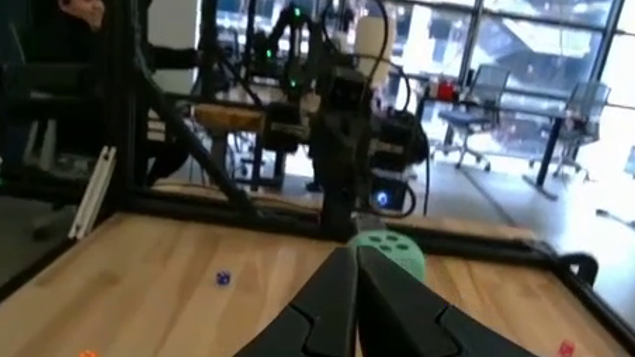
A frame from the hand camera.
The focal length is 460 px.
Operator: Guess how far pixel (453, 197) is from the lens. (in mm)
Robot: Around 3916 millimetres
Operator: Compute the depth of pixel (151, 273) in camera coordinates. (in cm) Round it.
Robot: Around 58 centimetres
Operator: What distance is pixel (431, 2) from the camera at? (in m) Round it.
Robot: Around 4.41 metres
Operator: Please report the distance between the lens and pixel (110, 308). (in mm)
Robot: Around 501 millimetres
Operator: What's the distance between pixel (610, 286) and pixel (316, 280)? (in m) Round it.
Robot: Around 3.19 metres
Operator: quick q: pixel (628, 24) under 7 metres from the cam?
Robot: Yes
